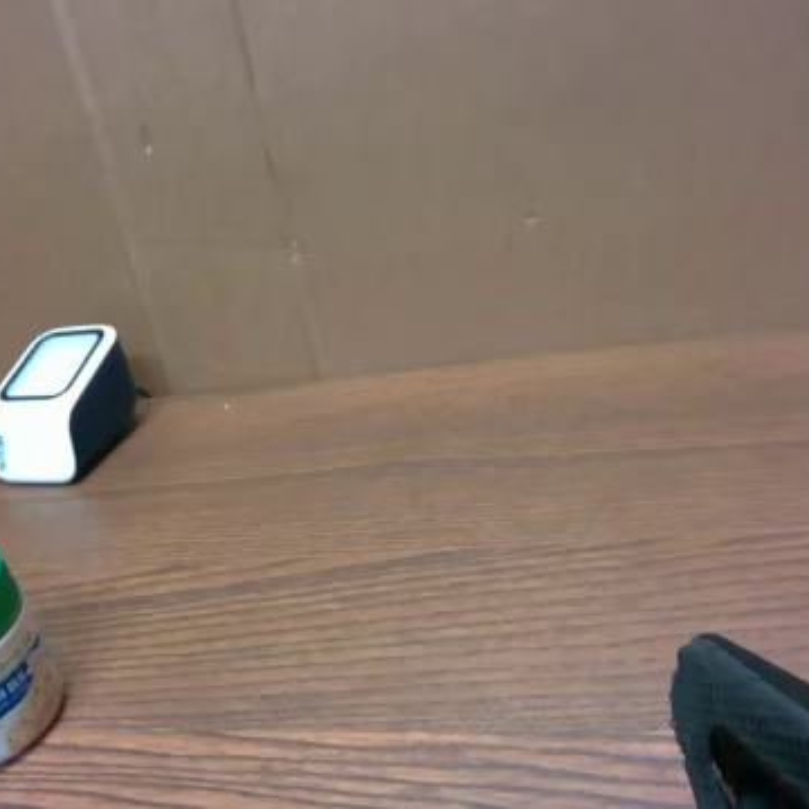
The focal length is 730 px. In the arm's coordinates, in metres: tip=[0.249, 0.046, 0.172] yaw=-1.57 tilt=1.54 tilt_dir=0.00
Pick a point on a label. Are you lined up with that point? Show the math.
Label: pixel (5, 688)
Spot straight below the gripper: below the picture
Error right in the picture ≈ -0.175 m
Error up in the picture ≈ 0.160 m
Picture right, in the arm's axes = (cos(yaw), sin(yaw)) = (cos(-1.57), sin(-1.57)) = (0.001, -1.000)
Picture up, in the arm's axes = (-sin(yaw), cos(yaw)) = (1.000, 0.001)
Move = error right · picture right + error up · picture up = -0.175 · (0.001, -1.000) + 0.160 · (1.000, 0.001) = (0.160, 0.175) m
New position = tip + move = (0.249, 0.046) + (0.160, 0.175) = (0.409, 0.221) m
Distance to move = √(0.160² + 0.175²) = 0.237 m
Lined up (within 0.02 m)? 0.237 ≥ 0.02, so no
